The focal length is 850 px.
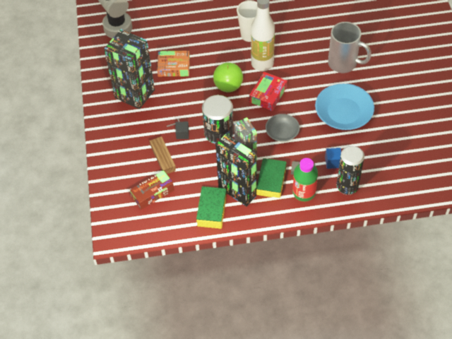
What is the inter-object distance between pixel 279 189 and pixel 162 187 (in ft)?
0.910

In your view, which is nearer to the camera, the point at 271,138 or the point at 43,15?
the point at 271,138

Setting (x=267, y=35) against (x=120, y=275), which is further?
(x=120, y=275)

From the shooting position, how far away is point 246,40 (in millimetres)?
2291

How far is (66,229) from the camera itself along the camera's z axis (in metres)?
2.727

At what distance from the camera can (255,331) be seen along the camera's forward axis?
2515mm

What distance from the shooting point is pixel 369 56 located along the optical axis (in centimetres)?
216.7

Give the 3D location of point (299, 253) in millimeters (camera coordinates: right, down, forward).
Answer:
(232, 263, 2655)

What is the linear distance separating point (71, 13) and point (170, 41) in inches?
42.59

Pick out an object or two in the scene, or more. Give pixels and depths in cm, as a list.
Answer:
- can (217, 118): 201.7 cm

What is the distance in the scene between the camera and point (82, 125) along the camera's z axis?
2.957m

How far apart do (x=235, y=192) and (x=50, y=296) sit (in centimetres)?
89.4

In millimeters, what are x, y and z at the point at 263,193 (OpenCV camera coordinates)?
(88, 56, 2009)

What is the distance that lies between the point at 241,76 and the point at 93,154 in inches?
16.65

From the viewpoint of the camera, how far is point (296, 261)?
2639 mm

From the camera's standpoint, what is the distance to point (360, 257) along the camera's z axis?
2641 millimetres

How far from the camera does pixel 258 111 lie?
7.087ft

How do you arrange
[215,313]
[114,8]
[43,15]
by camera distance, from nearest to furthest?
[114,8], [215,313], [43,15]
